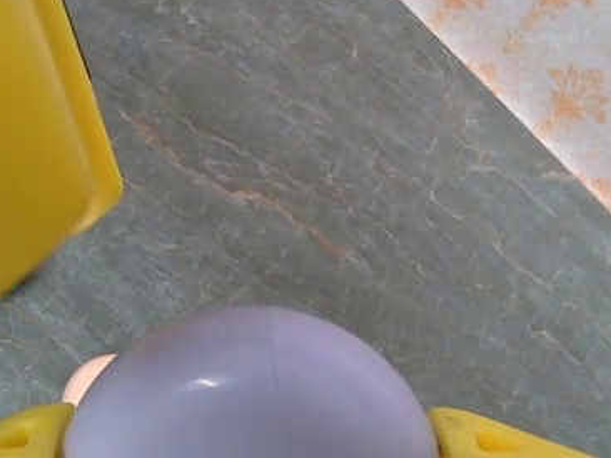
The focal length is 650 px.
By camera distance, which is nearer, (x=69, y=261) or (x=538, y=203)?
(x=69, y=261)

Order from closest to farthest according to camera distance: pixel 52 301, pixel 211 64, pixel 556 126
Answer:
pixel 52 301
pixel 211 64
pixel 556 126

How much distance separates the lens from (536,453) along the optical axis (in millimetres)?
80

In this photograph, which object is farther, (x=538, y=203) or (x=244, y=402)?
(x=538, y=203)

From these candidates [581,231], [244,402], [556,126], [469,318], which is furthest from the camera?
[556,126]

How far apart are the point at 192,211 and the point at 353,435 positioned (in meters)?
0.334

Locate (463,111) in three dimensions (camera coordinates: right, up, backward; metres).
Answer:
(0.131, 0.099, -0.551)

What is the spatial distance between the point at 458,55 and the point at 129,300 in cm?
39.5

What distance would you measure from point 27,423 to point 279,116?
0.401 metres

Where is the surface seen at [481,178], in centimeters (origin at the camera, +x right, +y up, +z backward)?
(13.5, 4.0, -51.2)

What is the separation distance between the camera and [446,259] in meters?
0.452

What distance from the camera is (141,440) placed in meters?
0.073

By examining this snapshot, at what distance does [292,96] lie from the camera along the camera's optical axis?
0.486 meters

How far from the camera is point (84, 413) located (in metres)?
0.078

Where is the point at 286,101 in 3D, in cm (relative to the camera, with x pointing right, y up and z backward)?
(-1.5, 9.5, -48.1)

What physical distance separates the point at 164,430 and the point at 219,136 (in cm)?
37.7

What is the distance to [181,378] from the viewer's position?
75mm

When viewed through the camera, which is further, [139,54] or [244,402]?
[139,54]

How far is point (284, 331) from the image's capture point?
80 mm

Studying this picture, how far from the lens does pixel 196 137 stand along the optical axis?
43.0 centimetres

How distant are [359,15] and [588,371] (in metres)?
0.339

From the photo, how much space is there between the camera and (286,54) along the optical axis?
51.0cm

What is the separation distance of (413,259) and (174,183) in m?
0.165
